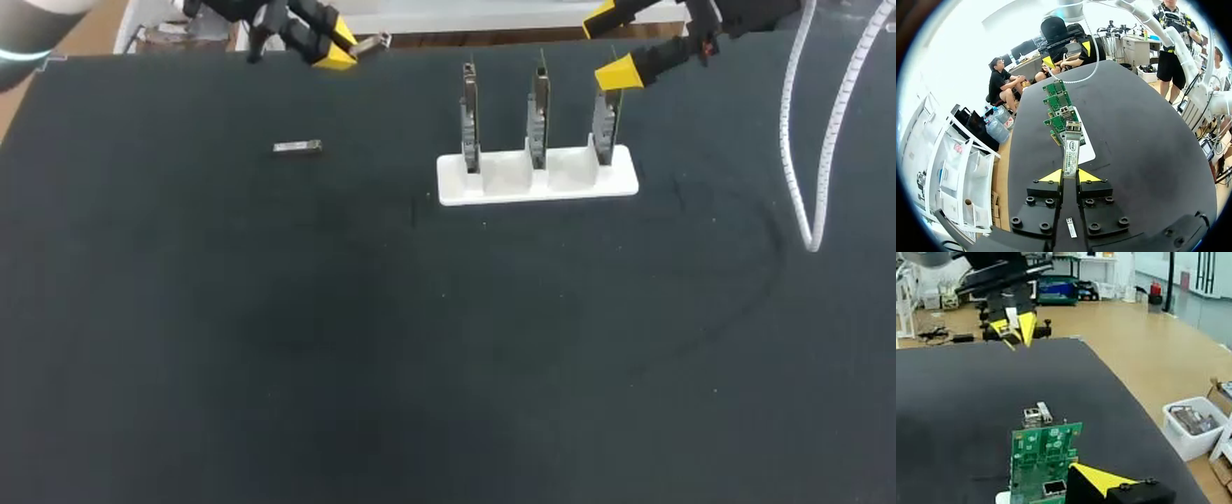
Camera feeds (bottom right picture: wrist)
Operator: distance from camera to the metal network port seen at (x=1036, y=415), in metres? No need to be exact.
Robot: about 0.24 m
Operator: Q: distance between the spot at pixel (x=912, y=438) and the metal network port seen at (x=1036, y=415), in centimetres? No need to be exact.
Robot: about 28 cm
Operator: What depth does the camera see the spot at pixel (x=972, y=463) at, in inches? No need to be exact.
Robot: about 15 in
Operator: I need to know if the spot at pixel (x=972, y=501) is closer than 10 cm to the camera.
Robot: no
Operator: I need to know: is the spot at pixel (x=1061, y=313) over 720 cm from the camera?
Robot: no
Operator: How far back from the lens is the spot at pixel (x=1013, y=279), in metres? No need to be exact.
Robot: about 0.33 m
